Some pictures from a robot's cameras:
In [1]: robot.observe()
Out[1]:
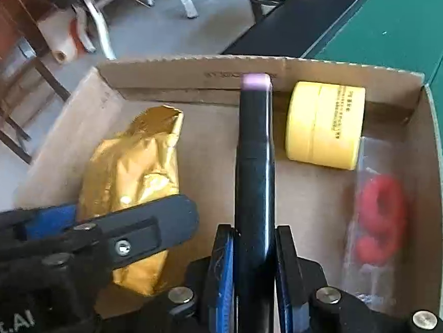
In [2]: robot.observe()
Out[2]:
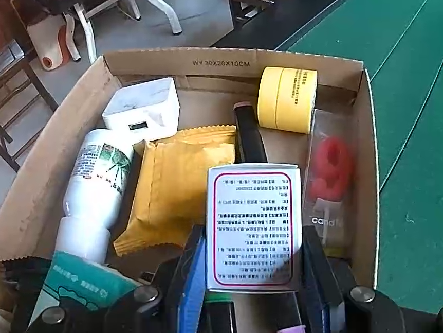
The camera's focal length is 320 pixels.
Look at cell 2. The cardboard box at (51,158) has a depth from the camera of 7.4 inches.
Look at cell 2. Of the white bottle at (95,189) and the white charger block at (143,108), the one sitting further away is the white charger block.
